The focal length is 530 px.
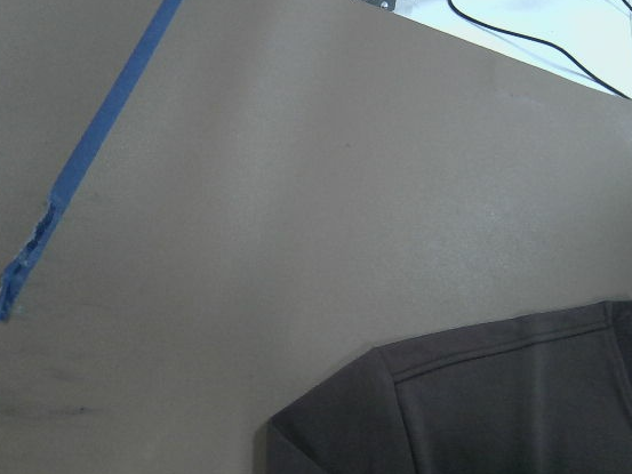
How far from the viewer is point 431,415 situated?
0.239 meters

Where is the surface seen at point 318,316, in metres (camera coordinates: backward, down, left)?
(-0.248, 0.037, -0.001)

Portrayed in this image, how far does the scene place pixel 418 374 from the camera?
246 millimetres

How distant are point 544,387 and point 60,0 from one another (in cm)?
32.6

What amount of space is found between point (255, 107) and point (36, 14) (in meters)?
0.127

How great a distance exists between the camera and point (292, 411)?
0.227 metres

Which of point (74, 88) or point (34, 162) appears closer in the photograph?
point (34, 162)

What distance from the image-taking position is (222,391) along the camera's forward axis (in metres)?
0.225

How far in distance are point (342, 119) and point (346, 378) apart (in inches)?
5.70

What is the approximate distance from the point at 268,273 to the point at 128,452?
3.70 inches

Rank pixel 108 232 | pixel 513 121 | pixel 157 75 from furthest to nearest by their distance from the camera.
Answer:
pixel 513 121 > pixel 157 75 > pixel 108 232

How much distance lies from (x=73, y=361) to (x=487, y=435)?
18.2cm

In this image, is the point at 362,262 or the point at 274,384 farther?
the point at 362,262

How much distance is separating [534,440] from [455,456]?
41mm

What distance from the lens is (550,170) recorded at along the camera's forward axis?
0.319m

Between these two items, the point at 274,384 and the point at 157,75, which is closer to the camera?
the point at 274,384

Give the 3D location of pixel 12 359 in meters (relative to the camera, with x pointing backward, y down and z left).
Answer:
(-0.213, 0.048, 0.120)

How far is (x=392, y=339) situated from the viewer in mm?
251

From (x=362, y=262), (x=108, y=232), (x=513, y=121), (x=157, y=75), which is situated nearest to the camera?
(x=108, y=232)

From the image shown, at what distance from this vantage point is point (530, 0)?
56.4 centimetres

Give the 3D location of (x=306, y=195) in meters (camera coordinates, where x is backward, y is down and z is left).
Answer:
(-0.274, -0.021, 0.005)

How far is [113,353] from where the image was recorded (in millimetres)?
222

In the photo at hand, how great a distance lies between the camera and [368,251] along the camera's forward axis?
268mm
